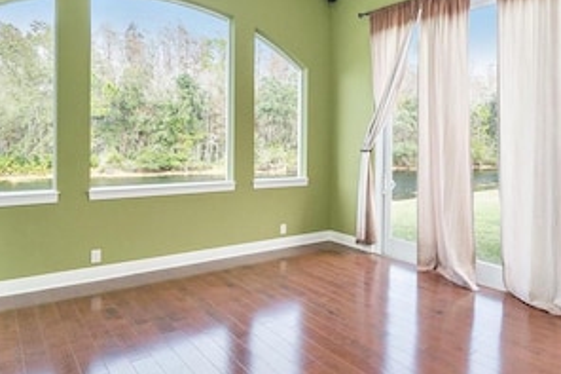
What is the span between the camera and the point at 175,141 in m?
4.88

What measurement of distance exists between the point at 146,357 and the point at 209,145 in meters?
2.48

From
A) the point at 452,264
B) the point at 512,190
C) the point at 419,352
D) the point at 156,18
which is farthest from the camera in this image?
the point at 156,18

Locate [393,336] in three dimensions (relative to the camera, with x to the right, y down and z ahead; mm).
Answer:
(775, 974, 3007)

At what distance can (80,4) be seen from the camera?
169 inches

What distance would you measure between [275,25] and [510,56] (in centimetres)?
279

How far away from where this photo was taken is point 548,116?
2995 millimetres

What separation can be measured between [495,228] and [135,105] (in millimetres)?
3533

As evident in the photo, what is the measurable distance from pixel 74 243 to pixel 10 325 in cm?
94

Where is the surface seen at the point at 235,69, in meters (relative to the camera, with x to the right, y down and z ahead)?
(-0.41, -1.28, 5.01)

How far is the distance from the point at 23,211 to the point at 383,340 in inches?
122

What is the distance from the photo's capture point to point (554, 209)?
3.03 m

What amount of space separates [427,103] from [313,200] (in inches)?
80.4

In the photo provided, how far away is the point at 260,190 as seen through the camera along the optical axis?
5289 mm

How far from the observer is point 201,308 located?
3772 millimetres

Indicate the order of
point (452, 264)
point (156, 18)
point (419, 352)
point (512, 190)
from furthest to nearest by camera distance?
point (156, 18), point (452, 264), point (512, 190), point (419, 352)

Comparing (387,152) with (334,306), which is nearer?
(334,306)

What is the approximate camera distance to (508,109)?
10.9ft

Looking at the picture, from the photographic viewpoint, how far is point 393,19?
4.45 meters

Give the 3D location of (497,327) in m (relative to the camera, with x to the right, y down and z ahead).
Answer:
(1.51, 0.96, 2.99)

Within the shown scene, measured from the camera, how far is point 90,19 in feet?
14.3

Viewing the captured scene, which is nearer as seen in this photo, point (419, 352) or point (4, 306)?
point (419, 352)

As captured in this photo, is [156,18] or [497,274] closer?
[497,274]
